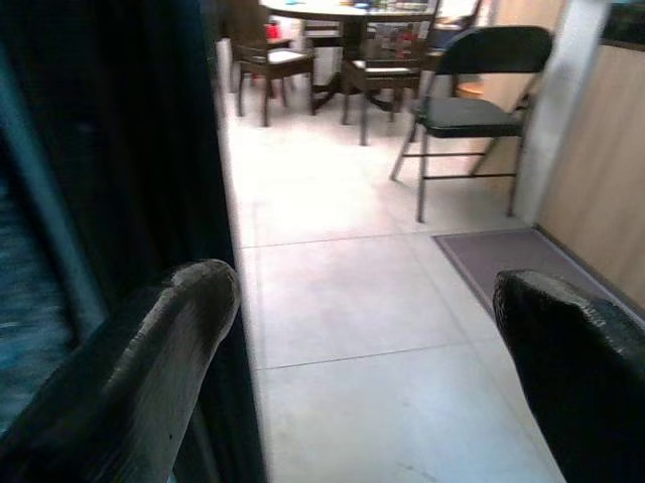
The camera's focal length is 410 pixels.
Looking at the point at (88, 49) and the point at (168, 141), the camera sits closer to the point at (88, 49).
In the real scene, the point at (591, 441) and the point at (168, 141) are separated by eighteen centimetres, point to point.
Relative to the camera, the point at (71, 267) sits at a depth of eighteen centimetres.
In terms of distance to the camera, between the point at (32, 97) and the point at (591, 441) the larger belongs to the point at (32, 97).
